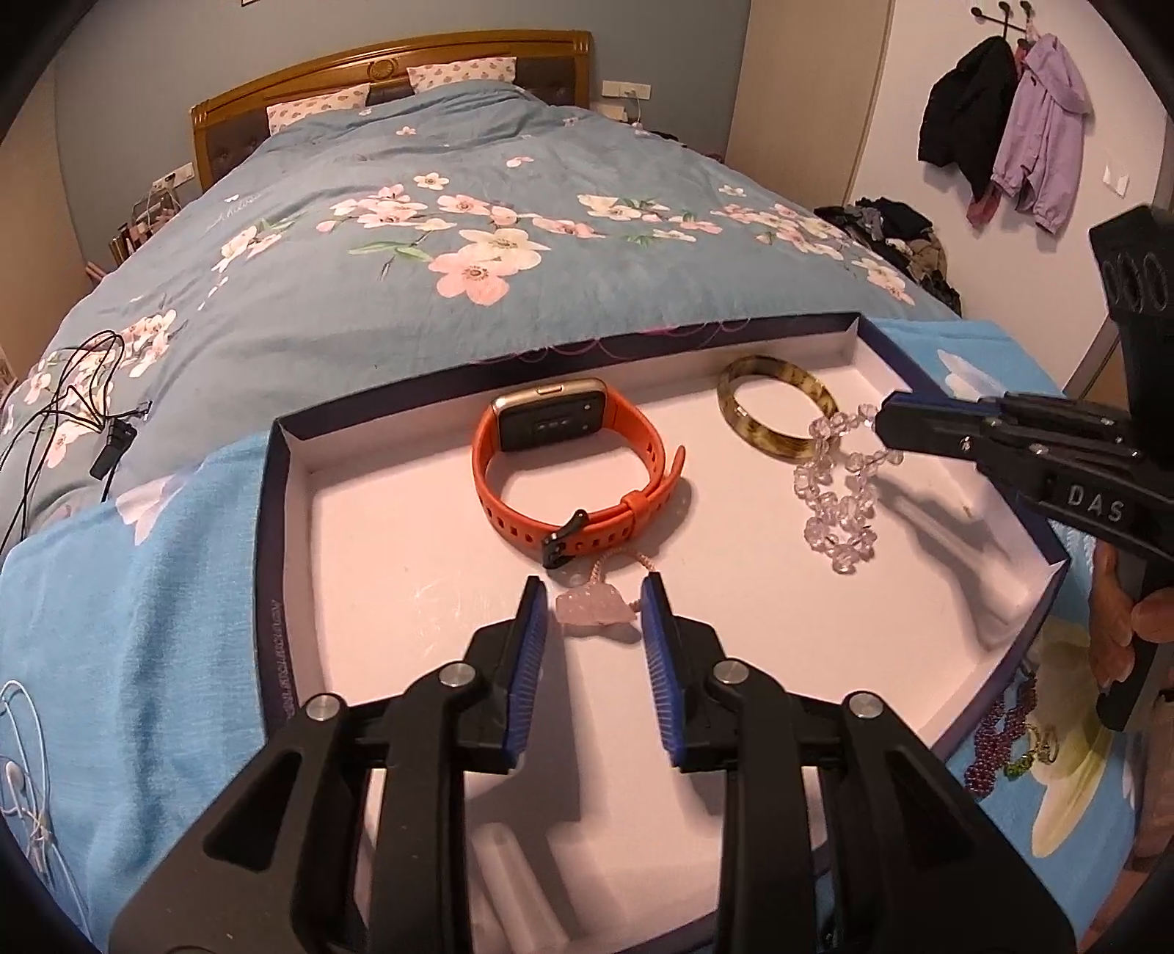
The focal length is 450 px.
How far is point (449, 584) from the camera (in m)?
0.14
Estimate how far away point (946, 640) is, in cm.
12.9
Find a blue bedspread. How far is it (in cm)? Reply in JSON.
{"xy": [458, 223], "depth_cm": 43.3}
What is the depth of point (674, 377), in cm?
19.5
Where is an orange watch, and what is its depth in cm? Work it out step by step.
Pixel: (540, 415)
Edges: (492, 404), (639, 532)
Apparent size = √((639 - 492)² + (532 - 404)²) = 195 px
True size ≈ 6.6 cm
Depth = focal length · true size / apparent size = 450 · 6.6 / 195 = 15.2 cm
